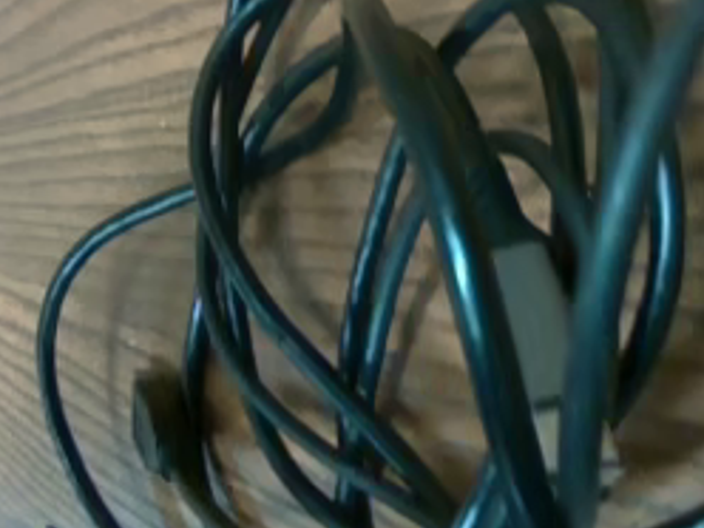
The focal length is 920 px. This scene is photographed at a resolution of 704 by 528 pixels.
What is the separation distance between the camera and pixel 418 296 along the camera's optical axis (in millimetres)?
179

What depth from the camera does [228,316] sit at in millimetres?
200

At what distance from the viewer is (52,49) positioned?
29.0cm

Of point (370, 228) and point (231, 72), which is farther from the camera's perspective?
point (231, 72)

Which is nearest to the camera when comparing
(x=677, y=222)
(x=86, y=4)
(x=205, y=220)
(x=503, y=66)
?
(x=677, y=222)

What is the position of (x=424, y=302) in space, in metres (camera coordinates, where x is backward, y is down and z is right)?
(-0.178, 0.007, 0.014)

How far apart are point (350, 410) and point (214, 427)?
65mm

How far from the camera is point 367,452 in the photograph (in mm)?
179

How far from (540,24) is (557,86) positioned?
0.038 feet

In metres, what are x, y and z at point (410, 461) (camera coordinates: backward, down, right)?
(-0.164, 0.035, 0.011)

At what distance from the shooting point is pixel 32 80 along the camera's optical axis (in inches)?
11.74

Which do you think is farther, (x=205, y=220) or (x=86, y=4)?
(x=86, y=4)

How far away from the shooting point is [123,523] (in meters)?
0.250

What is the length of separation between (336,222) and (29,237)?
0.138m

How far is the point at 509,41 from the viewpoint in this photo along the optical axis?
0.166 metres

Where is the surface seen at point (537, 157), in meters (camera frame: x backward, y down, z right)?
(-0.138, -0.016, 0.028)

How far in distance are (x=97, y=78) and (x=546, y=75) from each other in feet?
0.533

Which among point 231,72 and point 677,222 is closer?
point 677,222

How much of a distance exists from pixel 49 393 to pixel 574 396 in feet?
0.639

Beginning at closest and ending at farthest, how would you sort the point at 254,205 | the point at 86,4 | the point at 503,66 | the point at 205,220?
the point at 503,66 < the point at 205,220 < the point at 254,205 < the point at 86,4

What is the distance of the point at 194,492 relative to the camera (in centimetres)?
21.0

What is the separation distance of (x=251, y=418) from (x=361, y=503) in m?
0.030

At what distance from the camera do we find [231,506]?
0.218m
